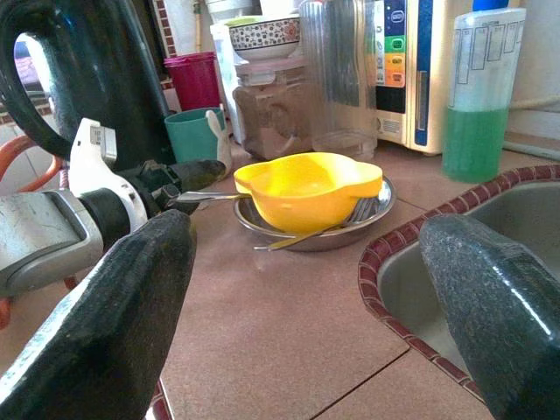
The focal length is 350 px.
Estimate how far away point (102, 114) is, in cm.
45.1
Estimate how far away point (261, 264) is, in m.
0.32
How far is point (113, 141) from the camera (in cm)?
30.4
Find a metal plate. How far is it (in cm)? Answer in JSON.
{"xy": [337, 238], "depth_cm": 30.8}
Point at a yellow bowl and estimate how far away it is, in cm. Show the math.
Position in the image: (311, 206)
Edges: (254, 202), (381, 177)
Size in the image = sqrt((381 - 254)**2 + (202 - 177)**2) = 129 px
True size ~ 11.7 cm
Distance = focal length * true size / size in the image = 350 * 11.7 / 129 = 31.7 cm
